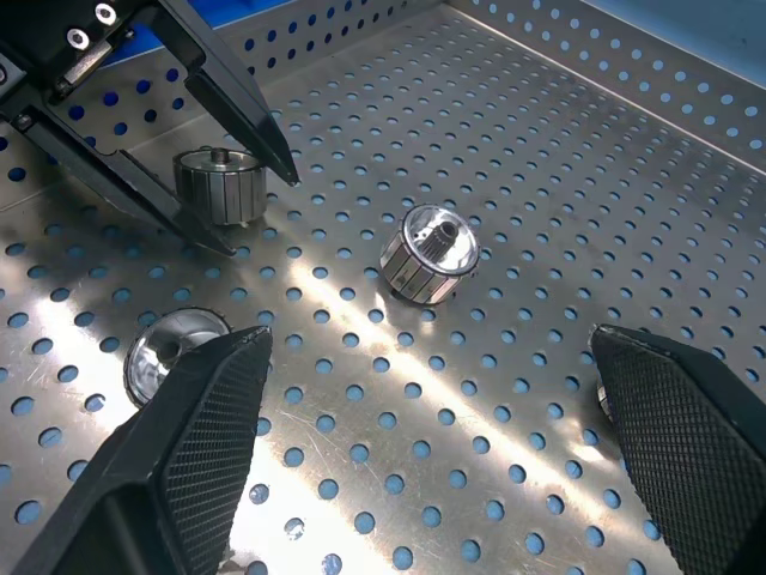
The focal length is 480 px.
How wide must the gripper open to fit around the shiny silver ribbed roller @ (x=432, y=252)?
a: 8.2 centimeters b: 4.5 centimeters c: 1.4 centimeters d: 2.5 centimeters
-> b
